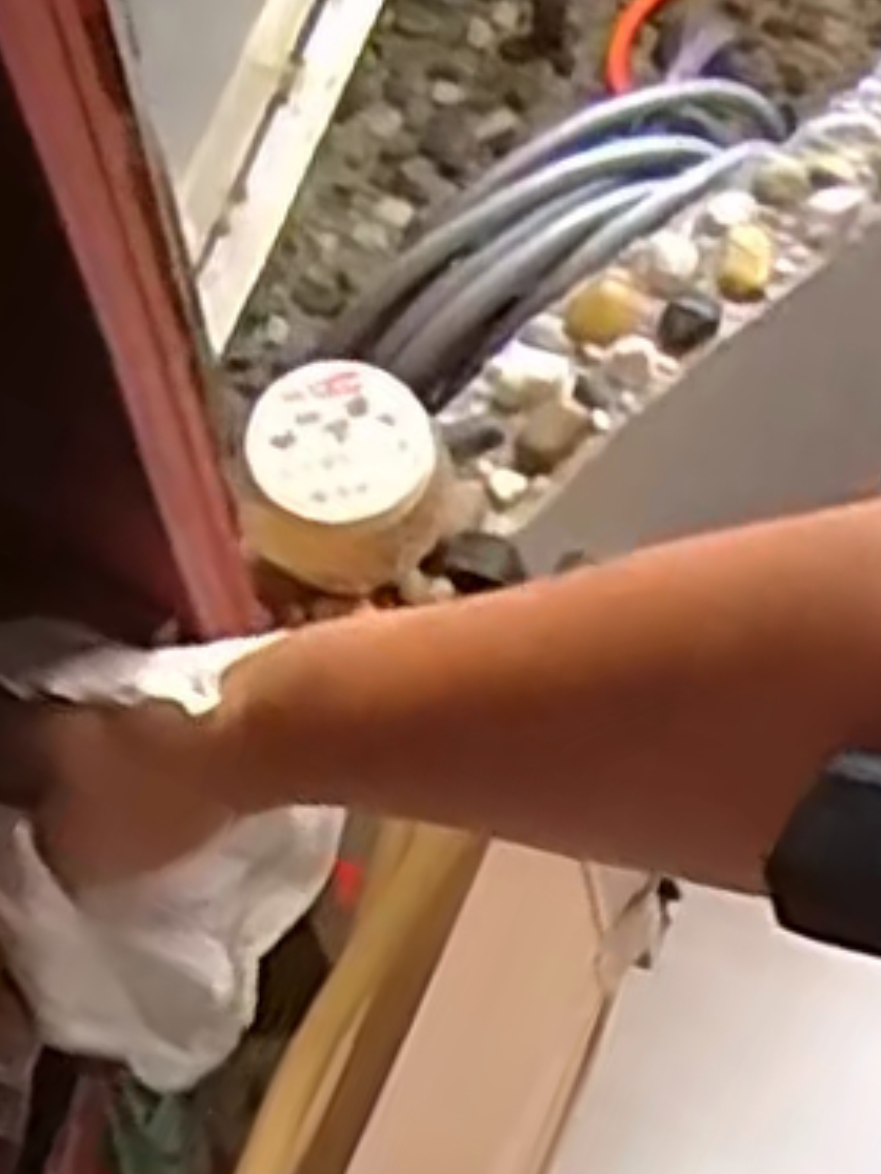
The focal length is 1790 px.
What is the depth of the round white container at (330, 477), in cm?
95.9
